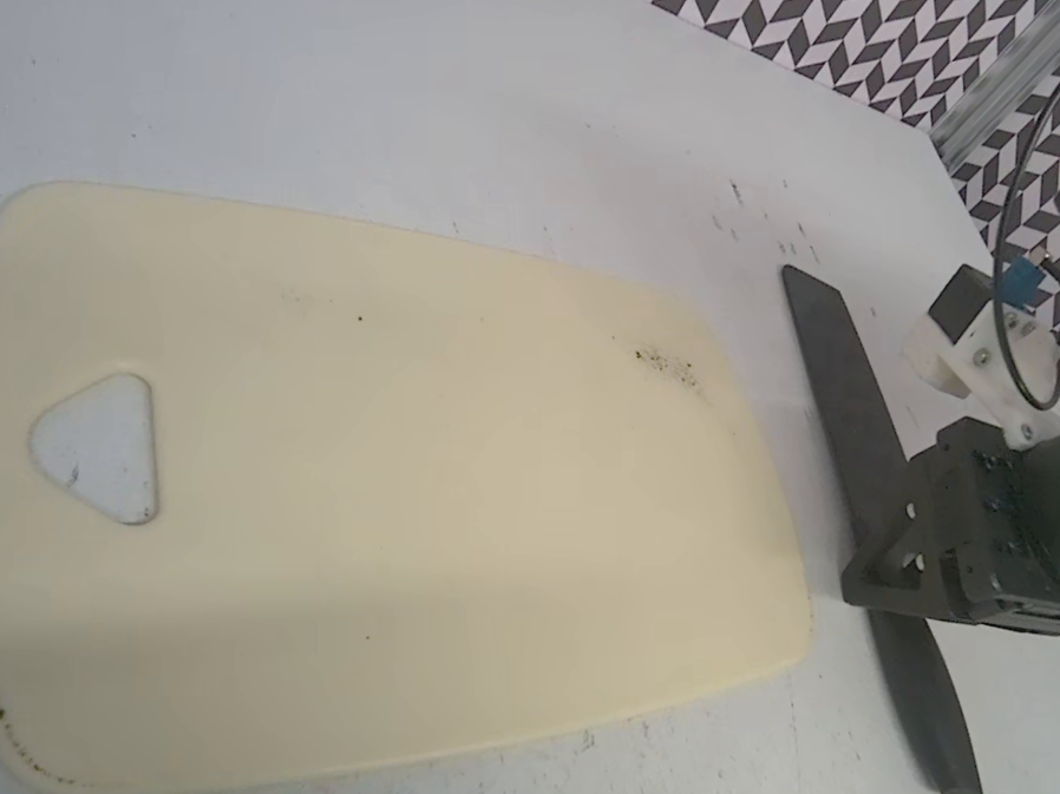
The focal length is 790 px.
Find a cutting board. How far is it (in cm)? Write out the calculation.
Location: (366, 498)
Edges: (328, 216), (401, 763)
Size in the image = √((401 - 328)² + (763 - 216)²) = 552 px
Actual size ≈ 20.2 cm
Depth = focal length × actual size / size in the image = 790 × 20.2 / 552 = 28.9 cm
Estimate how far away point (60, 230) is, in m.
0.260
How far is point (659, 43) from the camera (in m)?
0.599
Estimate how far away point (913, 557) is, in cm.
33.7
